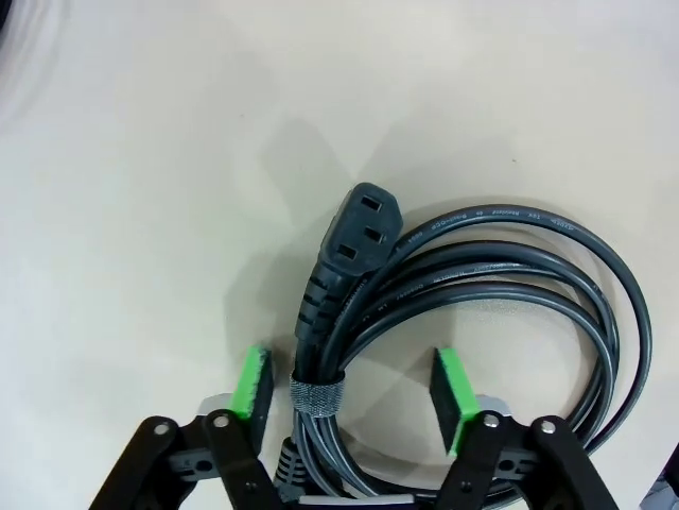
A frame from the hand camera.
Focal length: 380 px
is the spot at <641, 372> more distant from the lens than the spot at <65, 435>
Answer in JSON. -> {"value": false}
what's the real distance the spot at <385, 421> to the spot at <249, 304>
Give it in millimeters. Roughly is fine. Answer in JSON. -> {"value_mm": 78}
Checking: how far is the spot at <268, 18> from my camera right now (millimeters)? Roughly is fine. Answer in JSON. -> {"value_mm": 115}
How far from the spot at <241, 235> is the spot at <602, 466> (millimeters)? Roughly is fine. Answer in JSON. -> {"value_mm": 240}
